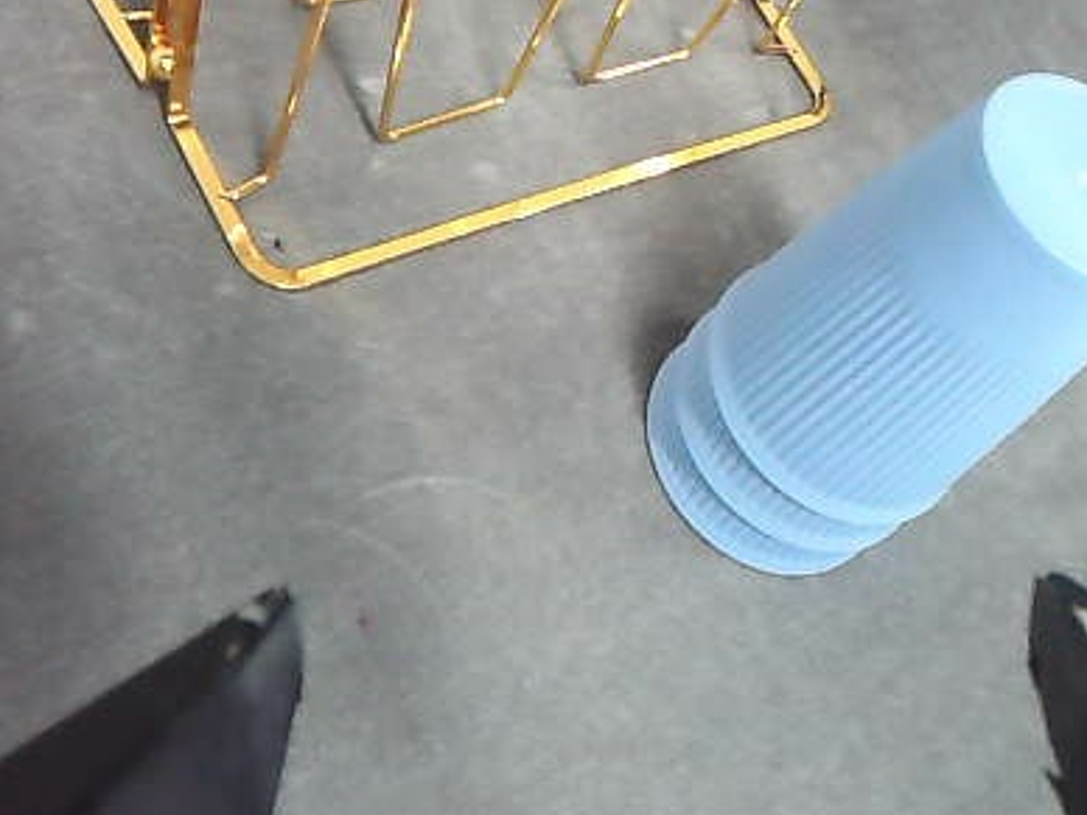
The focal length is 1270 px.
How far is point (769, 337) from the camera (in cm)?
32.8
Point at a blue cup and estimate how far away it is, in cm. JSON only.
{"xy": [875, 357], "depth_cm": 29.9}
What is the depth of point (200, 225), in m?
0.354
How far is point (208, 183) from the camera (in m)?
0.357
